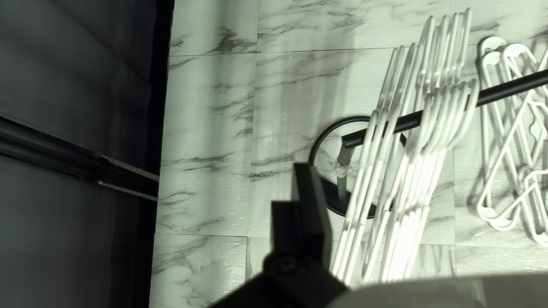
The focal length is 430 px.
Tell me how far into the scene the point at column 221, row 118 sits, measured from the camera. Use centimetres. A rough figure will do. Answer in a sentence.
The point at column 221, row 118 appears at a camera distance of 75cm.
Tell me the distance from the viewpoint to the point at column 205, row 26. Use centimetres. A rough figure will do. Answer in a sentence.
The point at column 205, row 26 appears at a camera distance of 79cm.
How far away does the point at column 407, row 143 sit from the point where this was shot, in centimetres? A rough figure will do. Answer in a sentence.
Looking through the camera, the point at column 407, row 143 is about 36cm away.
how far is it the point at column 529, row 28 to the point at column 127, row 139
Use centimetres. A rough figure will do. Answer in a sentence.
The point at column 529, row 28 and the point at column 127, row 139 sit about 70cm from each other.
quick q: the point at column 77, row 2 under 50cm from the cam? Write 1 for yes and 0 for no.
0
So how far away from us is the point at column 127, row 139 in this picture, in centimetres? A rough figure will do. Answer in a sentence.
In camera coordinates, the point at column 127, row 139 has a depth of 85cm.
